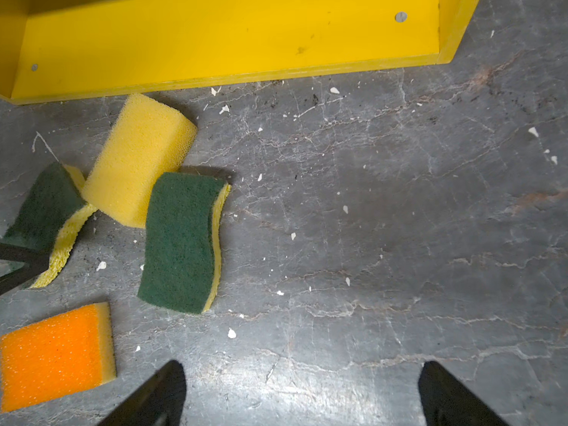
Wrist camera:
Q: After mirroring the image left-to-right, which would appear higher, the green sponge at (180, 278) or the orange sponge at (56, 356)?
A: the green sponge
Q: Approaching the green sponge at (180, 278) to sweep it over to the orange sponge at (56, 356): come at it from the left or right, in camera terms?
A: right
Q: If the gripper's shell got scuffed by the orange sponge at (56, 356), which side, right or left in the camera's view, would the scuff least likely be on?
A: right
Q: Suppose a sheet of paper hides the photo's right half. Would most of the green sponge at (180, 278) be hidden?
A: no
